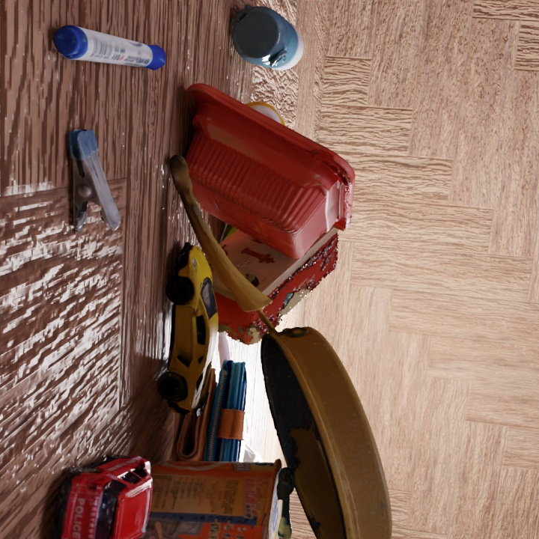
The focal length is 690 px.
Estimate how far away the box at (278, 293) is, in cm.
71.6
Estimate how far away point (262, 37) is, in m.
0.799
